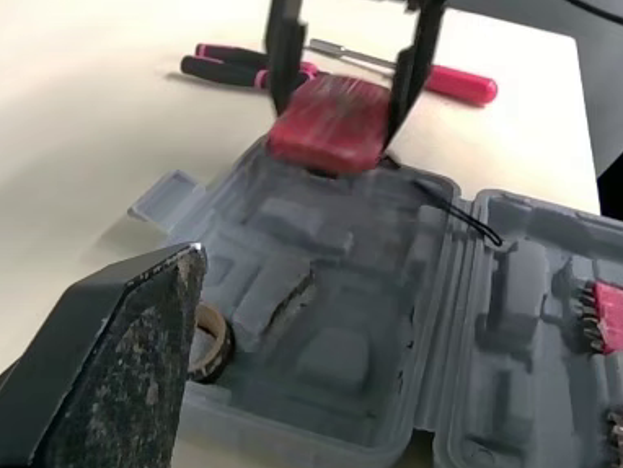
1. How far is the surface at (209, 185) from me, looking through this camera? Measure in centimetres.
34.6 centimetres
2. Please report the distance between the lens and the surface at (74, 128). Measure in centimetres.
38.9 centimetres
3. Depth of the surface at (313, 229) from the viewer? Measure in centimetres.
30.5 centimetres
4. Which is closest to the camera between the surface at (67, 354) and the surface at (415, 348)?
The surface at (67, 354)
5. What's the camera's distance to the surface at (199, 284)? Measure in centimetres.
10.4 centimetres
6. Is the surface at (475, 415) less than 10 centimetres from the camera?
No
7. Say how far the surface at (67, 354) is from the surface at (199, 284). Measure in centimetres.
3.8 centimetres
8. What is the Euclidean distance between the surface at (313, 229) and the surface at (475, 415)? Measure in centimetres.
11.8 centimetres
